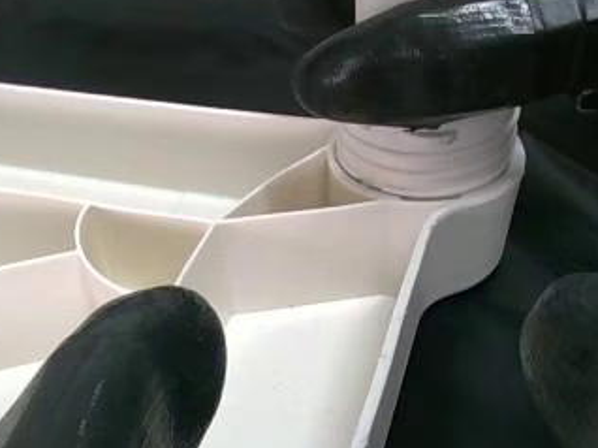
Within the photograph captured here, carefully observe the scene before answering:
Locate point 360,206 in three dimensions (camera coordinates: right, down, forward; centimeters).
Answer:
(1.6, -0.4, 19.6)

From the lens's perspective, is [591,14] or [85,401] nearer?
[85,401]

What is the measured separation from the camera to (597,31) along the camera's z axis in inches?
6.34

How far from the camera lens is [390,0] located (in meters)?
0.176

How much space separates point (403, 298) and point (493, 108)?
0.048 m

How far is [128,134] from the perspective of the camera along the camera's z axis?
0.242m

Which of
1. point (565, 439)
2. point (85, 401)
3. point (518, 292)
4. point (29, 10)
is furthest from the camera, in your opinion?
point (29, 10)

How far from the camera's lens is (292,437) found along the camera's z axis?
17.3cm

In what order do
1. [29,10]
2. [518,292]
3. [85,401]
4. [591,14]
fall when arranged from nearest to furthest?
[85,401], [591,14], [518,292], [29,10]

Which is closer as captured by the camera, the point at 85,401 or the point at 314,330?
the point at 85,401

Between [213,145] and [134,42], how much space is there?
163 millimetres

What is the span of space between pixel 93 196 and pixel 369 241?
0.321ft

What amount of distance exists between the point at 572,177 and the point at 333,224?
0.361 feet

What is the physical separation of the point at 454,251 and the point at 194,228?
7.0 cm

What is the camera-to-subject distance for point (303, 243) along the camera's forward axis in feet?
0.654

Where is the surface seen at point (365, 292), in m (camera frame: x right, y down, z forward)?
(0.018, 0.019, 0.207)

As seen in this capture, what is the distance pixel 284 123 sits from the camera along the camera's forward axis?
0.228m

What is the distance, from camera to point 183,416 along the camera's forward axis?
85mm

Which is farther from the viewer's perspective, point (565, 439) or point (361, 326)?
point (361, 326)

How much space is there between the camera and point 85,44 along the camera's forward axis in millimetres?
374

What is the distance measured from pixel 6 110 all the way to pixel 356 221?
0.413ft

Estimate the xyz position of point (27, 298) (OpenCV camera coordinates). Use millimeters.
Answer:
(-66, 18, 186)

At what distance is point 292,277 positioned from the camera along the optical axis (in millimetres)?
204
